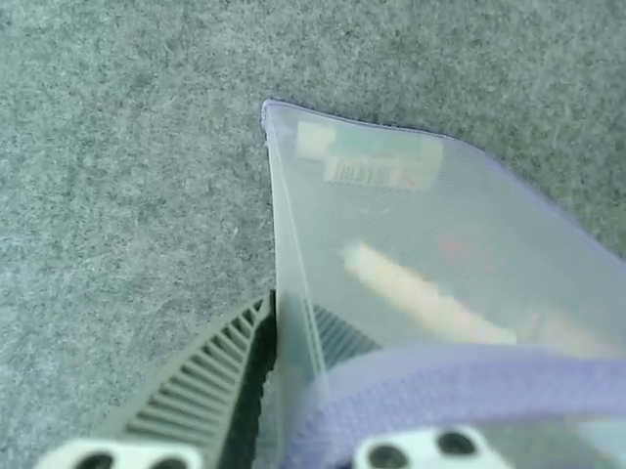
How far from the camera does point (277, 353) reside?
0.422ft

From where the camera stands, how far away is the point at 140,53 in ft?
0.694

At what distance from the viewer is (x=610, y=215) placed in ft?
0.887

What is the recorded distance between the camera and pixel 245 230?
9.29 inches

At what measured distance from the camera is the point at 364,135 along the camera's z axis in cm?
23.3

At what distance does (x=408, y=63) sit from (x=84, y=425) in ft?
0.844

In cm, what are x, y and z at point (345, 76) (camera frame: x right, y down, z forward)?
(2.1, -8.1, 23.5)

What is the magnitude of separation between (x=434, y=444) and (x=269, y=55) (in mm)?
201

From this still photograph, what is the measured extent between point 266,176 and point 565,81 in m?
0.177

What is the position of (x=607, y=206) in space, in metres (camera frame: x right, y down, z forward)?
(0.182, -0.014, 0.269)

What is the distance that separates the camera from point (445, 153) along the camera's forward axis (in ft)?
0.812

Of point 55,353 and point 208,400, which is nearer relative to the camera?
point 208,400

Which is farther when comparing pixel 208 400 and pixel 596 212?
pixel 596 212

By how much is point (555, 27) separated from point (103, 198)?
25.9 cm

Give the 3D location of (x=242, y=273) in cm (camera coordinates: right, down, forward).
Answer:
(-3.4, 2.3, 24.1)

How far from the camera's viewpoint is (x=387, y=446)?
0.225 feet

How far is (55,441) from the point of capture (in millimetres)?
233

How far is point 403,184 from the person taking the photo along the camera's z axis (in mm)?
223

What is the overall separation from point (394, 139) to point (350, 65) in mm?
45

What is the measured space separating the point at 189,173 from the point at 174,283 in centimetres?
5.9
